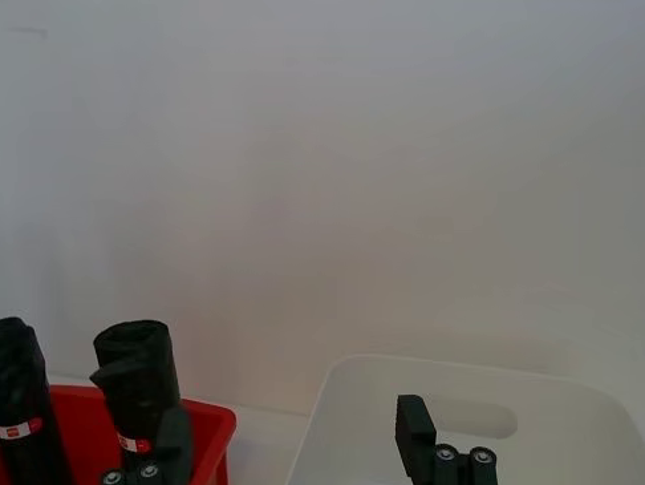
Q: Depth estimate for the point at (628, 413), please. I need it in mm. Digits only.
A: 327
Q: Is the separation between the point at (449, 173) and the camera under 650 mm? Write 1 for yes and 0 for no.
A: 1
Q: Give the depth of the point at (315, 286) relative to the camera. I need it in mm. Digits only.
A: 453
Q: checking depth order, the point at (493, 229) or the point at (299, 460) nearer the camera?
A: point at (299, 460)
